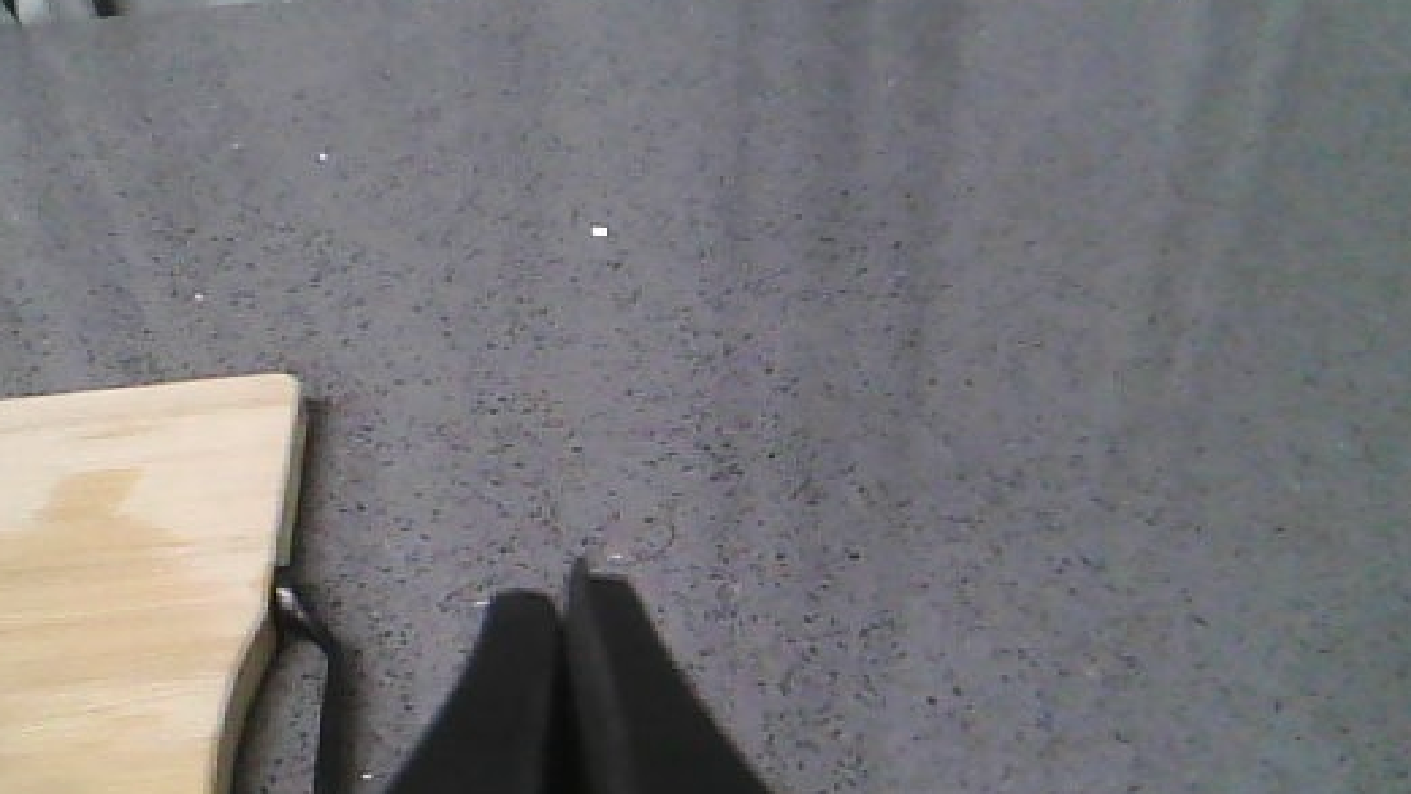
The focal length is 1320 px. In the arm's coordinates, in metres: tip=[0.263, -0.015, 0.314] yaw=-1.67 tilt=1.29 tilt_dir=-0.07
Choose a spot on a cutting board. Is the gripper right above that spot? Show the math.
Cutting board: pixel (12, 592)
Going straight down, the gripper lands: below the picture
Error right in the picture ≈ -0.173 m
Error up in the picture ≈ 0.181 m
Picture right, in the arm's axes = (cos(yaw), sin(yaw)) = (cos(-1.67), sin(-1.67)) = (-0.099, -0.995)
Picture up, in the arm's axes = (-sin(yaw), cos(yaw)) = (0.995, -0.099)
Move = error right · picture right + error up · picture up = -0.173 · (-0.099, -0.995) + 0.181 · (0.995, -0.099) = (0.197, 0.154) m
Target = tip + move = (0.263, -0.015) + (0.197, 0.154) = (0.460, 0.139) m
Length of the move = √(0.197² + 0.154²) = 0.250 m
Lined up (within 0.02 m)? 0.250 ≥ 0.02, so no
